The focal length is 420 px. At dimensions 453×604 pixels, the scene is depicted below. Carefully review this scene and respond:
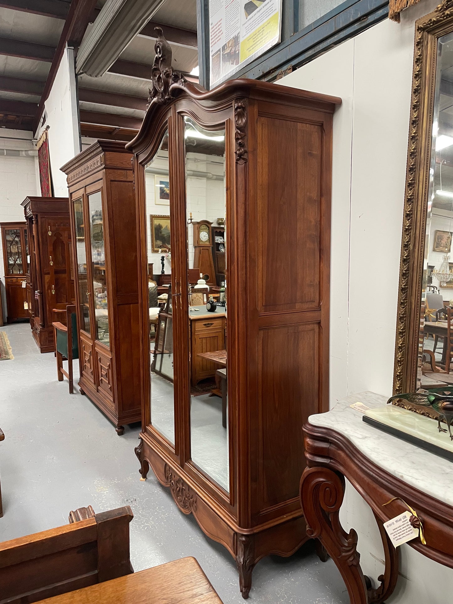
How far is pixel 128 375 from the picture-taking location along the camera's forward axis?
3.54 metres

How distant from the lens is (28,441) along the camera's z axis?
11.2 ft

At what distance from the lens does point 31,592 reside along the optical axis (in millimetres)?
800

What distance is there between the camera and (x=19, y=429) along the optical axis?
11.9ft

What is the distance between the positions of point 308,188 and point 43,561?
1.62 metres

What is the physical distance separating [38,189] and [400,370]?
9.15 m

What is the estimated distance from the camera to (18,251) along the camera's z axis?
8789mm

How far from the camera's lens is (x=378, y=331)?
1.74m

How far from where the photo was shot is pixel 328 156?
1.88 metres

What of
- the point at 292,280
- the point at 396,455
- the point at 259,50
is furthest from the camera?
the point at 259,50

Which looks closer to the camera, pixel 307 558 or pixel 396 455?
pixel 396 455

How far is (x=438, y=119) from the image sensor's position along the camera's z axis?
4.53 ft

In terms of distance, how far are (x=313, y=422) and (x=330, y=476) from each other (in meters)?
0.18

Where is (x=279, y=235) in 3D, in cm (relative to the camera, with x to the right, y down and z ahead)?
(22, -29, 178)

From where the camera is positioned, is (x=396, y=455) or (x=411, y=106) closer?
(x=396, y=455)

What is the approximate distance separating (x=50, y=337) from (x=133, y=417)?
11.7ft

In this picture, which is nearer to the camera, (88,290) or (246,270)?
(246,270)

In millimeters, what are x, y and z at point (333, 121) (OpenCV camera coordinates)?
(477, -808, 1870)

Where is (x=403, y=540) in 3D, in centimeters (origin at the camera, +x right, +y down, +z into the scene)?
(43, 58, 102)

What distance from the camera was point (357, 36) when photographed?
169 centimetres

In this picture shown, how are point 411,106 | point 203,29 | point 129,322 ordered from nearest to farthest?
point 411,106
point 203,29
point 129,322

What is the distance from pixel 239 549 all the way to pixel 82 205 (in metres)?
3.29

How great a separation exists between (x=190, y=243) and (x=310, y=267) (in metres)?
0.61
